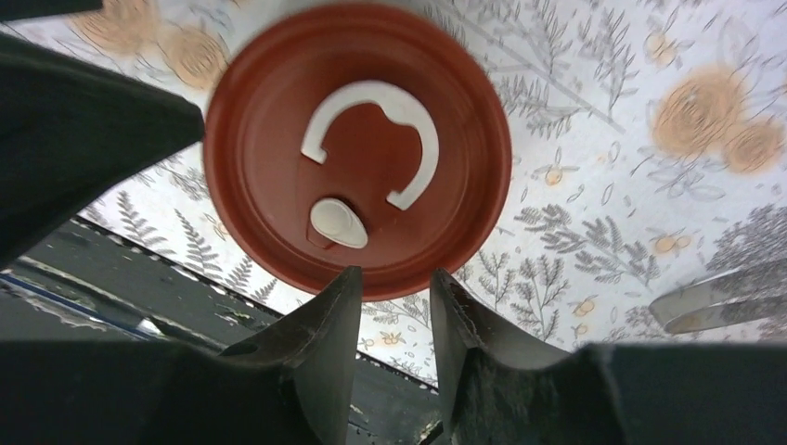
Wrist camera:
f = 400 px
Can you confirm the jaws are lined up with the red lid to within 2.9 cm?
no
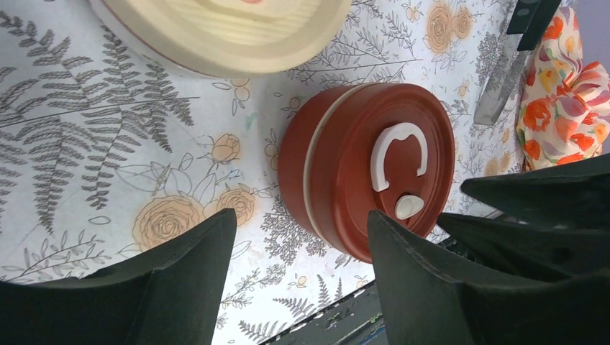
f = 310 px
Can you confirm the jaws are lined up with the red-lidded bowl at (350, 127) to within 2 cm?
no
